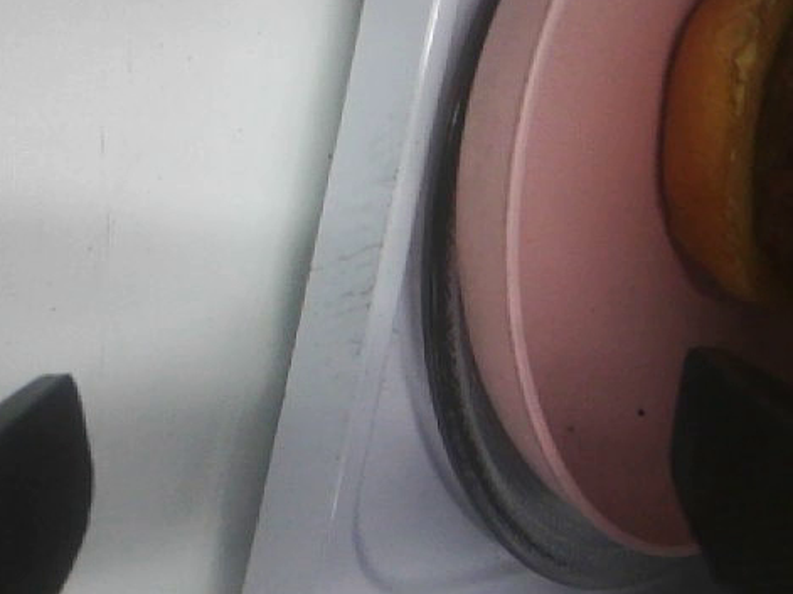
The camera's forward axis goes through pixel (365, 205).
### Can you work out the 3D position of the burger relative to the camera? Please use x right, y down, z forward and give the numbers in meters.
(0.111, -0.020, 0.227)

